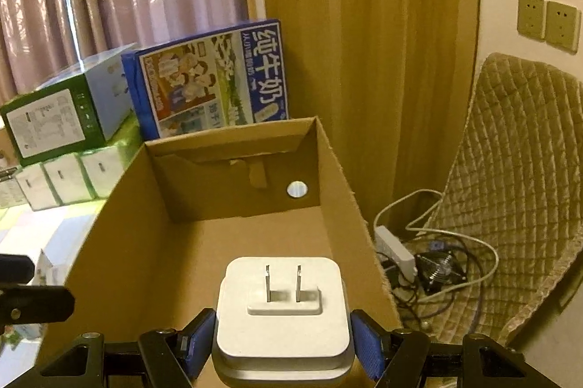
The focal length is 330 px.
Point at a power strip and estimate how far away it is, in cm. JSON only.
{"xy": [396, 248], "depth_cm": 71.4}
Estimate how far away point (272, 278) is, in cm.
13.5
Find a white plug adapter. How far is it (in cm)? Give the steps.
Position in the image: (282, 320)
Opposite edges: (216, 323), (350, 323)
Apparent span = 350 - 216 = 134 px
True span ≈ 5.0 cm
Distance = focal length · true span / apparent span = 330 · 5.0 / 134 = 12.3 cm
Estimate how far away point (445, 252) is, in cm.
76.1
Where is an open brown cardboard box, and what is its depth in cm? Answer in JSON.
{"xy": [128, 213], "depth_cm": 31.7}
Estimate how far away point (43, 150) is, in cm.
45.6
